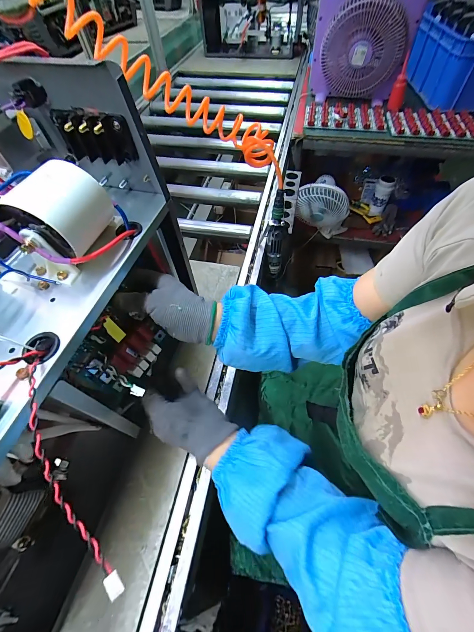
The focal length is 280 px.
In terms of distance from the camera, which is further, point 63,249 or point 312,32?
point 312,32

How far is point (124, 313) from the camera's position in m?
0.358

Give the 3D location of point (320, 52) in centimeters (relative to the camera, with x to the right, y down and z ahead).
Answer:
(27.5, -87.2, 85.3)

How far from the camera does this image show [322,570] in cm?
26.2

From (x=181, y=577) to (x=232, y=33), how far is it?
1923 millimetres

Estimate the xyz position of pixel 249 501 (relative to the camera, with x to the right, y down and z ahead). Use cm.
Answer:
(1.2, 18.4, 29.2)

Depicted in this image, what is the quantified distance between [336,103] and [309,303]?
37.24 inches

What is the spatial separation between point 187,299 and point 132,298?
0.223 feet

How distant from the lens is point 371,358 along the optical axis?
0.279 meters

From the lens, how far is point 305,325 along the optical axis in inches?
13.84

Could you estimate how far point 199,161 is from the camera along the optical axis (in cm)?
86.2

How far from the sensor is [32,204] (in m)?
0.276

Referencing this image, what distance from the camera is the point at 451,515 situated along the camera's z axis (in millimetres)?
183

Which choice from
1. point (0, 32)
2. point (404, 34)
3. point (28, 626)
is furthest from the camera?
point (0, 32)

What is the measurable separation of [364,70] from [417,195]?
1.789 ft

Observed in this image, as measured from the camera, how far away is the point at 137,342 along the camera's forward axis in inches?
14.03

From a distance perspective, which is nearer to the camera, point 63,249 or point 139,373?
point 63,249

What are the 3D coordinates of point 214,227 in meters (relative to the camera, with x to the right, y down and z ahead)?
(-0.059, -0.235, 0.714)

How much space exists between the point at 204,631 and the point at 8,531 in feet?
0.837

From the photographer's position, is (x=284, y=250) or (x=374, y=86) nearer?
(x=374, y=86)

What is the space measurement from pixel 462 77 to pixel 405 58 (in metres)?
0.180

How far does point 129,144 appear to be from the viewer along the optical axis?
309 millimetres

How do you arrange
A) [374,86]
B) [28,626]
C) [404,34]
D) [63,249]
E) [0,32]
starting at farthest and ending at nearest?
[0,32] > [374,86] > [404,34] > [28,626] > [63,249]
